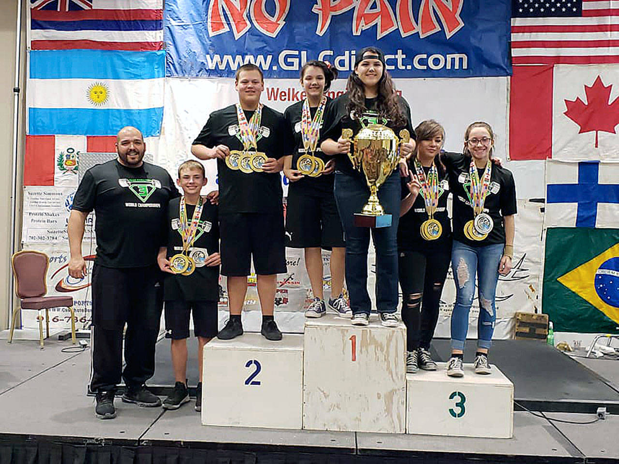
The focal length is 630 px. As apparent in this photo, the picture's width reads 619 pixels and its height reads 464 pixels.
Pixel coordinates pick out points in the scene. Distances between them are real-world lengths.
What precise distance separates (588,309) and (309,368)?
134 inches

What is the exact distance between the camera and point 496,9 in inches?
219

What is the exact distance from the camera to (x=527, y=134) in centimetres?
555

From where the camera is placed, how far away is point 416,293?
11.3ft

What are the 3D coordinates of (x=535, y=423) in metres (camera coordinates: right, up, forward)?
(1.23, -1.04, 3.42)

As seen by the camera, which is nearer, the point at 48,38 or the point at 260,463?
the point at 260,463

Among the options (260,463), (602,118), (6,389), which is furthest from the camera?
(602,118)

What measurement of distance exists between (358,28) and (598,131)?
231 cm

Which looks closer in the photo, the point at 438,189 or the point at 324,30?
the point at 438,189

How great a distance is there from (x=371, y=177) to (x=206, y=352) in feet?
4.09

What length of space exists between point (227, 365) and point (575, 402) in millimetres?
2023

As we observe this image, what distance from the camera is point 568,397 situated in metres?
3.70

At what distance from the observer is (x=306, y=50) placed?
569cm

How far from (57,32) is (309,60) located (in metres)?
2.39

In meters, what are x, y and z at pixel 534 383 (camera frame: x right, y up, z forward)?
(1.44, -0.96, 4.00)

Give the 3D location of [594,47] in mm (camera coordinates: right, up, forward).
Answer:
(2511, 1632, 5535)

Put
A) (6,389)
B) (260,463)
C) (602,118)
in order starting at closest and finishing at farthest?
1. (260,463)
2. (6,389)
3. (602,118)

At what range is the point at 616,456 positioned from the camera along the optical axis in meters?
2.95

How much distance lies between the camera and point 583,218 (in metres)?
5.54

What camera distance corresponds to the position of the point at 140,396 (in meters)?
3.58

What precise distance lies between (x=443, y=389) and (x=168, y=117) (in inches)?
146

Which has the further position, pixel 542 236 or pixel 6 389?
pixel 542 236

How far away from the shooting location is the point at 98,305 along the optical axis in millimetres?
3379
